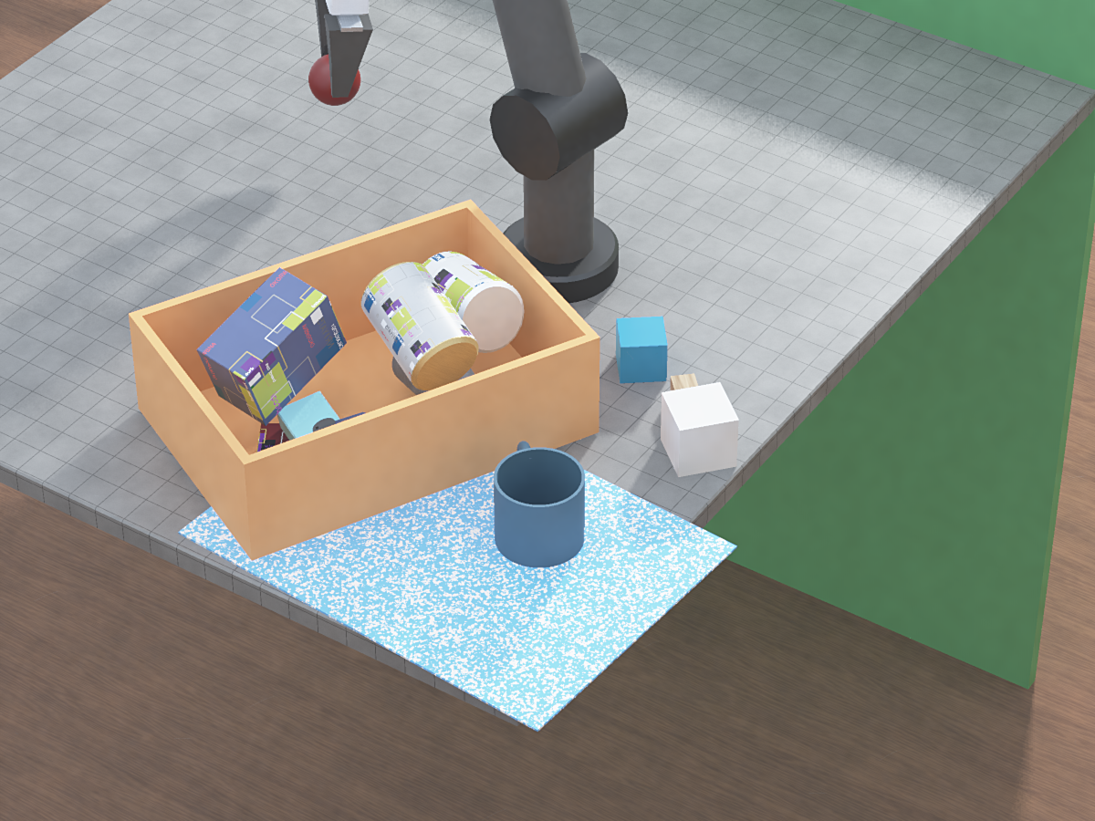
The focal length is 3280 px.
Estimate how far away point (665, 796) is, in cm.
416.0
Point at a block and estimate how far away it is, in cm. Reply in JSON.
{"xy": [641, 349], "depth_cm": 328.2}
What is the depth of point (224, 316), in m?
3.25
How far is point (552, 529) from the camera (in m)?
3.06
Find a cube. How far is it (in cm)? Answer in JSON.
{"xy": [699, 430], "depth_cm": 316.6}
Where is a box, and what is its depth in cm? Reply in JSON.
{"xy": [272, 346], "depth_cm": 313.3}
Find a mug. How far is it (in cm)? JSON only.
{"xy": [538, 506], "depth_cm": 304.6}
